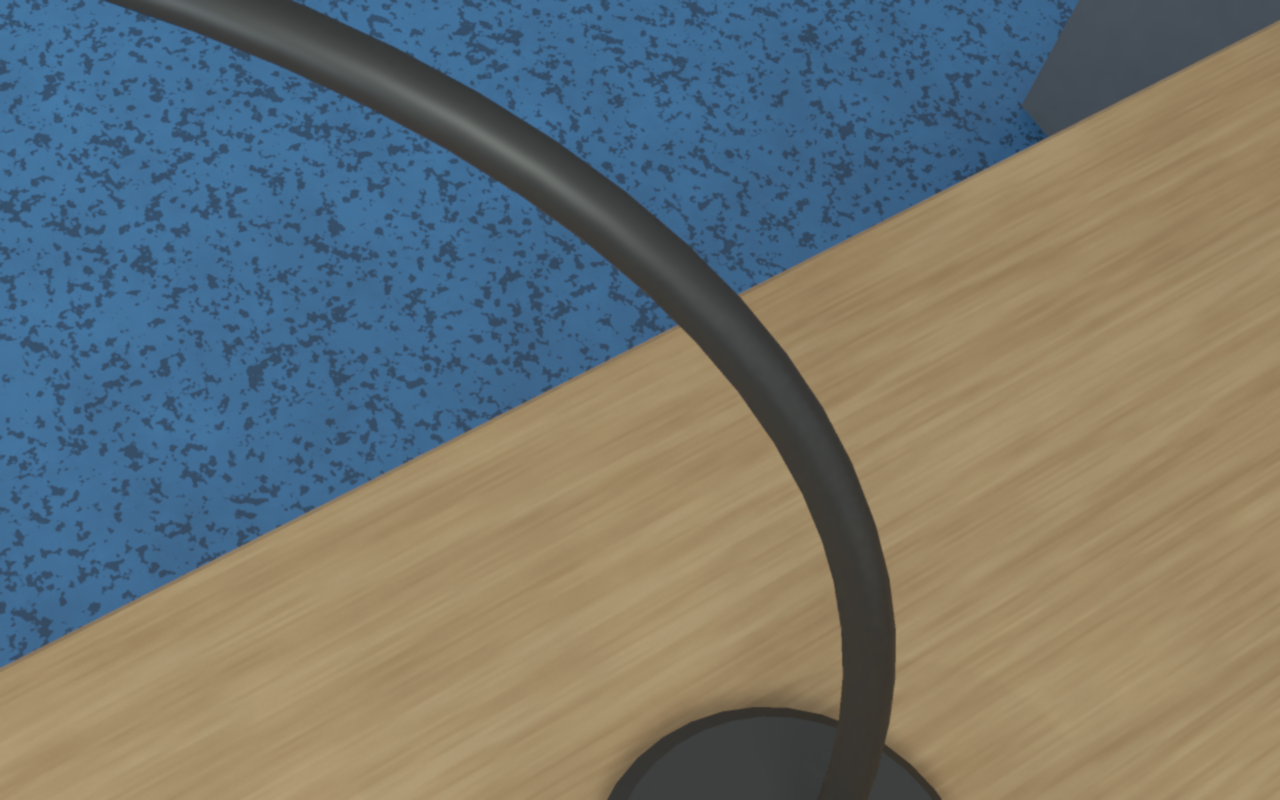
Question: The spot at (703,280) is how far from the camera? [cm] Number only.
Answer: 40.4

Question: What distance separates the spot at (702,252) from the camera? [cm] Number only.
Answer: 153.4

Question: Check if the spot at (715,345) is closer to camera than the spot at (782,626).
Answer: yes

